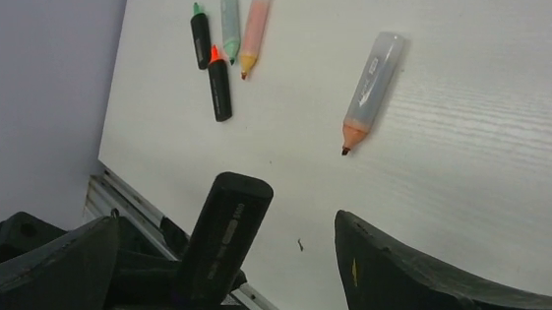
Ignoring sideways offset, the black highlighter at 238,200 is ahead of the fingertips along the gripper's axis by 7 millimeters.
